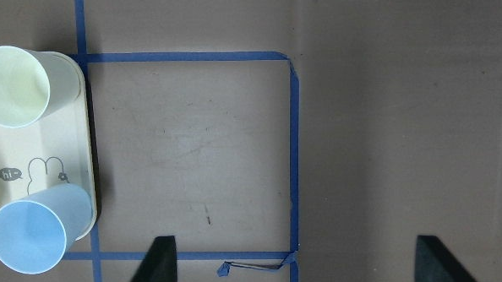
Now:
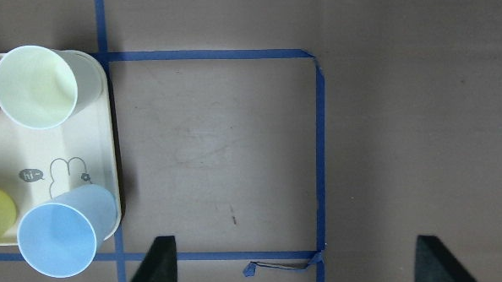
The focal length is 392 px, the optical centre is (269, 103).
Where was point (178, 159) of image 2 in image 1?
[154, 160]
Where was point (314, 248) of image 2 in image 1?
[288, 249]
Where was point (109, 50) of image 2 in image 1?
[88, 51]
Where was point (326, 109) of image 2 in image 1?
[300, 111]
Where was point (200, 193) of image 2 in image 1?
[176, 193]
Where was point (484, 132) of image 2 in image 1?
[457, 135]
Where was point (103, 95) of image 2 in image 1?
[81, 96]
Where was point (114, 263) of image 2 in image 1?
[90, 262]
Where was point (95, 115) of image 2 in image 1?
[73, 115]
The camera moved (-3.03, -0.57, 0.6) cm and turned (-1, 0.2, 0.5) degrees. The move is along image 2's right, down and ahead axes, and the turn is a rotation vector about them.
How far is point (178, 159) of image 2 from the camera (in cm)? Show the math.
Same point in image 1: (154, 160)
Lens distortion: small
With the camera's turn undone = (154, 160) rotated by (1, -0.2, -0.5) degrees = (153, 154)
Disparity in x = 153 - 178 = -25 px
Pixels from centre = 153 - 269 = -116 px
Depth = (focal length * move right - pixels from centre * move ahead) / disparity = (392 * (-3.03) - (-116) * 0.6) / (-25) = (-1187.76 - (-69.6)) / (-25) = -1118.16 / (-25) = 44.7 cm
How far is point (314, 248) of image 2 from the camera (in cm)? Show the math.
Same point in image 1: (288, 249)
Lens distortion: small
With the camera's turn undone = (288, 249) rotated by (1, -0.2, -0.5) degrees = (288, 241)
Disparity in x = 288 - 314 = -26 px
Pixels from centre = 288 - 269 = 19 px
Depth = (focal length * move right - pixels from centre * move ahead) / disparity = (392 * (-3.03) - 19 * 0.6) / (-26) = (-1187.76 - 11.4) / (-26) = -1199.16 / (-26) = 46.1 cm
